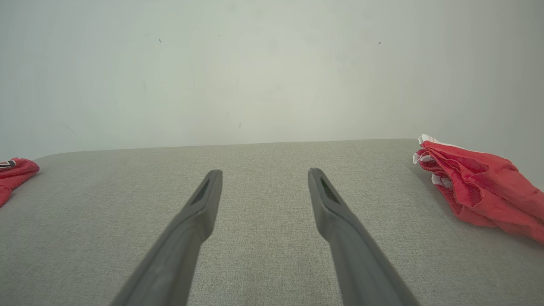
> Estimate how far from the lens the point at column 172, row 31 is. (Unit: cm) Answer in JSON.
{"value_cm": 57.2}
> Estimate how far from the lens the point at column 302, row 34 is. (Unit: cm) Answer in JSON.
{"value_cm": 55.3}
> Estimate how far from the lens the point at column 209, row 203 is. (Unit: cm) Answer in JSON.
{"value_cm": 8.6}
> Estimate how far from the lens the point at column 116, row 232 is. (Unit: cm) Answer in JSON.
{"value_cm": 25.3}
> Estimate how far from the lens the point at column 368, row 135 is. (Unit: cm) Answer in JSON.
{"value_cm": 63.9}
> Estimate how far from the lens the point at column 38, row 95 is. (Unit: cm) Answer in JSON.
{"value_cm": 66.3}
